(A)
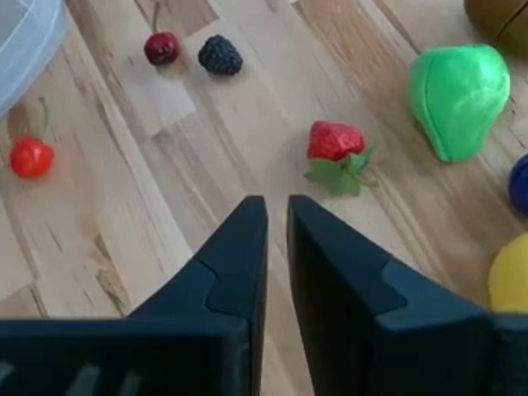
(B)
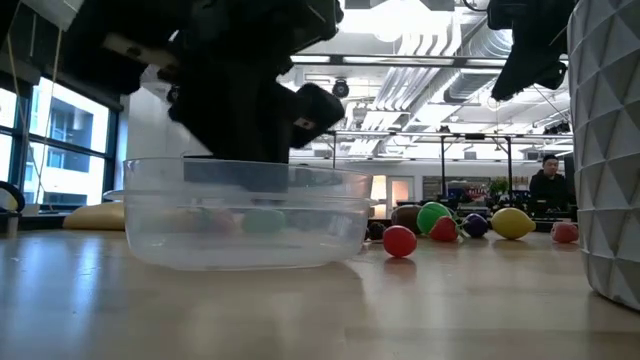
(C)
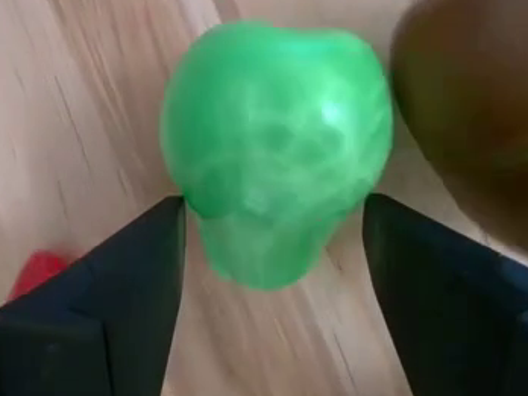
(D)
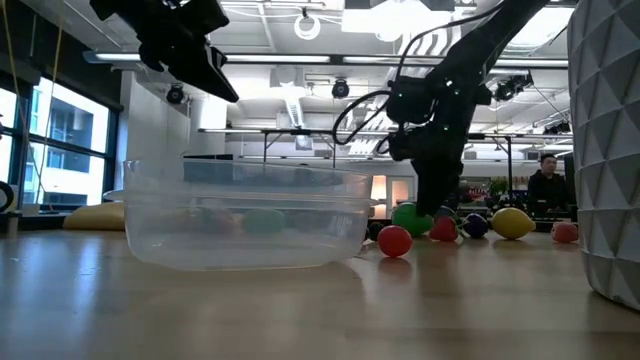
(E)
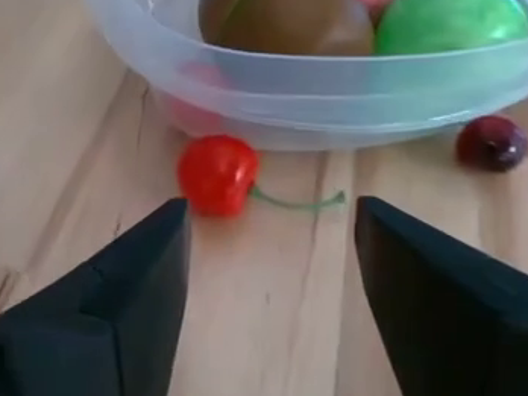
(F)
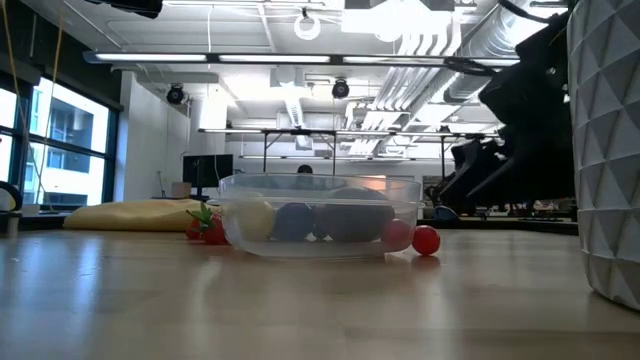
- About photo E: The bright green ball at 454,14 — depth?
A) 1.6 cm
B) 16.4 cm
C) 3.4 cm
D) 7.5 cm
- B) 16.4 cm
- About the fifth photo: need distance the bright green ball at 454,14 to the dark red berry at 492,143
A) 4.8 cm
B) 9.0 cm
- A) 4.8 cm
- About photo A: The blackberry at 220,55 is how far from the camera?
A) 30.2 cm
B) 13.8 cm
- A) 30.2 cm
